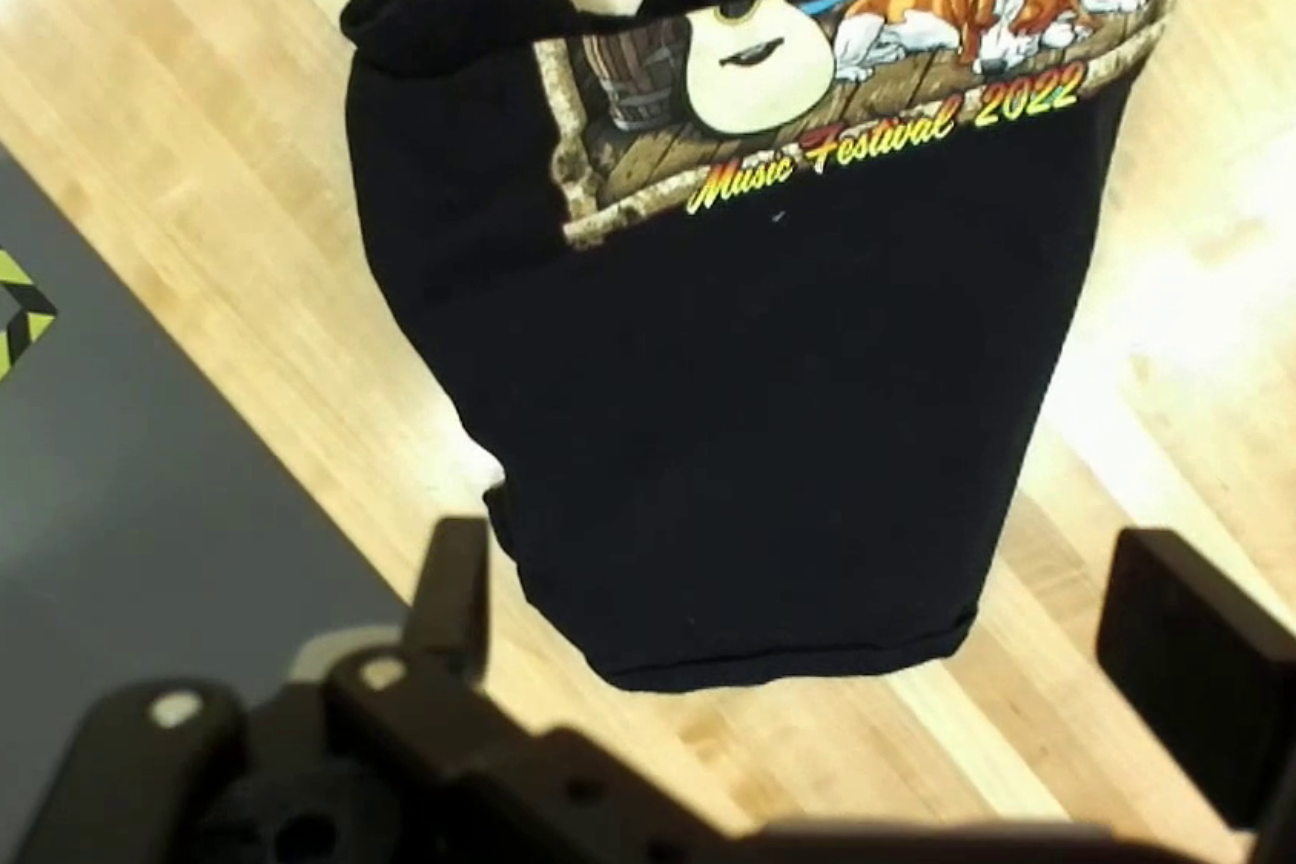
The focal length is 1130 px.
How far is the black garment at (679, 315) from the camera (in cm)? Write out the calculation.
Real span ≈ 28.0 cm
Opposite edges: (390, 308), (1070, 325)
Apparent span = √((1070 − 390)² + (325 − 308)²) = 680 px
Distance from the camera = focal length × real span / apparent span = 1130 × 28.0 / 680 = 46.5 cm
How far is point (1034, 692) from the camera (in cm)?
51.7
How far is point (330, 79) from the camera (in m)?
0.504
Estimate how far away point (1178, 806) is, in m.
0.517
